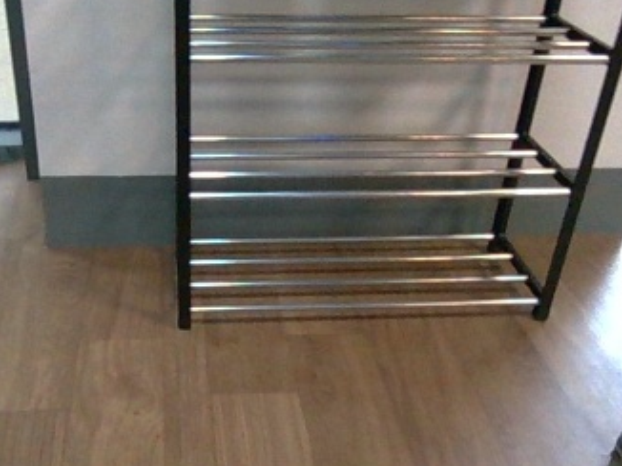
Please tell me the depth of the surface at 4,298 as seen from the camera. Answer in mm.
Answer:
around 1028 millimeters
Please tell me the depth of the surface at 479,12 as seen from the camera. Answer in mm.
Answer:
around 1090 millimeters
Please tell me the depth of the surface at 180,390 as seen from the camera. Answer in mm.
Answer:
around 873 millimeters
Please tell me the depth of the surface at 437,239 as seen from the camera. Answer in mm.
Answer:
around 1225 millimeters
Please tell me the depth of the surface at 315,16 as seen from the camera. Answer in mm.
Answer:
around 1039 millimeters
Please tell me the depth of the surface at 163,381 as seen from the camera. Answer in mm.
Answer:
around 885 millimeters
